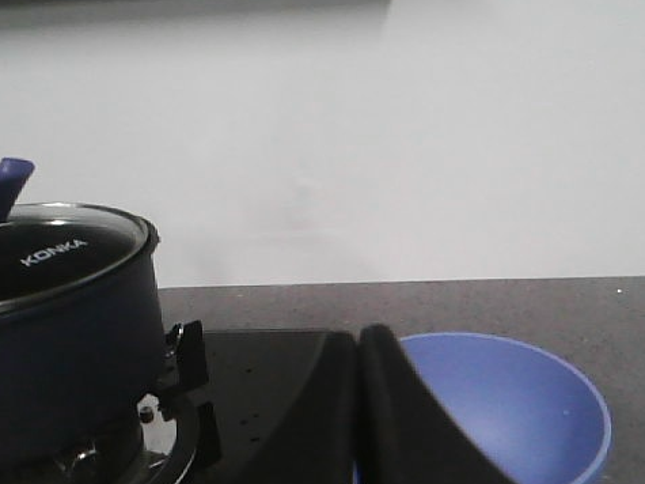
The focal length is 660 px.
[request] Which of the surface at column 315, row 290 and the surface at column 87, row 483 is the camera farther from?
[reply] the surface at column 315, row 290
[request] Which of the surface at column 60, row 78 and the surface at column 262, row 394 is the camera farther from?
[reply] the surface at column 60, row 78
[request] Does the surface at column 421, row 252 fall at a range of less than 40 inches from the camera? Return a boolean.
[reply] true
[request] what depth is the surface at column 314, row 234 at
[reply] about 26.0 inches
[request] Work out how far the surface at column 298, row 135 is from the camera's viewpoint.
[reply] about 24.6 inches
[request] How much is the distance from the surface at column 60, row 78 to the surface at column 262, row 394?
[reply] about 14.1 inches
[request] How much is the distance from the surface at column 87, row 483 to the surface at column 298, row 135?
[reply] about 13.8 inches
